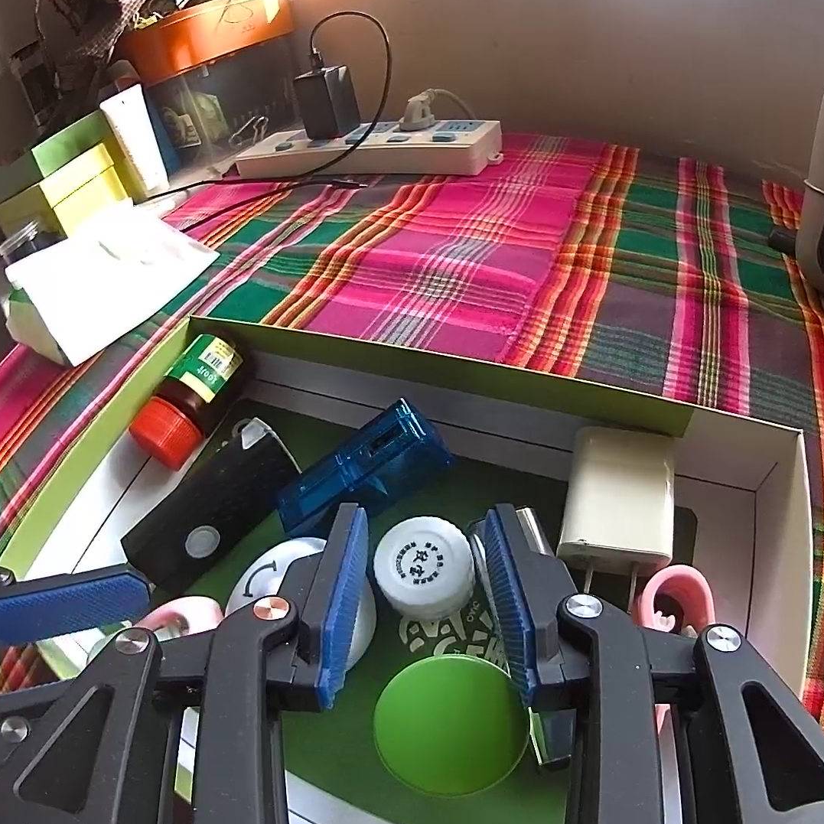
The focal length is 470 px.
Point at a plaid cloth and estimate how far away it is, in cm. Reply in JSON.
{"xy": [501, 253], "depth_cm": 24.6}
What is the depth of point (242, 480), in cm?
14.3
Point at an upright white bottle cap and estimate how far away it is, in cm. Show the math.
Position in the image: (425, 567)
Endpoints: (375, 581), (473, 557)
Size in pixels = sqrt((473 - 375)**2 + (581 - 557)**2) = 101 px
True size ~ 2.7 cm
Distance from the camera = focal length * true size / size in pixels = 470 * 2.7 / 101 = 12.6 cm
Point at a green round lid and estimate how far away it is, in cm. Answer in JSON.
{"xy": [451, 724], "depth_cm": 8.1}
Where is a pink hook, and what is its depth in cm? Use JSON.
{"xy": [669, 597], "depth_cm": 10.9}
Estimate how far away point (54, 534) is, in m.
0.139
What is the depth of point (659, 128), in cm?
34.8
